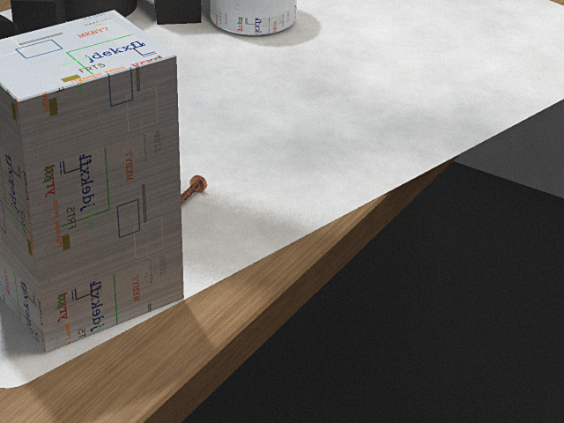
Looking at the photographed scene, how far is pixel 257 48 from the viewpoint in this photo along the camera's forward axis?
1024 mm

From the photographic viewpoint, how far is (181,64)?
3.269 feet

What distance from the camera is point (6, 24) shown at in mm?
972

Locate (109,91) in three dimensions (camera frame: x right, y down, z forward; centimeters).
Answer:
(-8.9, -6.2, 64.0)

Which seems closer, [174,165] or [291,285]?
[174,165]

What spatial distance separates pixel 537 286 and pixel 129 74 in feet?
5.455

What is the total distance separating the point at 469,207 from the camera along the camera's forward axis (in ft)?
7.906

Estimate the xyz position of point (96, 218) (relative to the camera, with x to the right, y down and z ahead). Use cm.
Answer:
(-10.1, 0.4, 67.5)

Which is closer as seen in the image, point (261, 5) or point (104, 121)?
point (104, 121)

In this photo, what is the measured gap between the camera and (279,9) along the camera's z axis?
1.030m

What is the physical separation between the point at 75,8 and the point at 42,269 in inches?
16.95

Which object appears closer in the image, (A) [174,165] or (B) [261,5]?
(A) [174,165]

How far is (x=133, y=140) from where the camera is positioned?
0.665m

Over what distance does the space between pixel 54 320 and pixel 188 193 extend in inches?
6.55

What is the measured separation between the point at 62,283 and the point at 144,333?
0.063 meters

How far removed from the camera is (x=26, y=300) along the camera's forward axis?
2.298 feet

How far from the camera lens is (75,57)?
25.54 inches
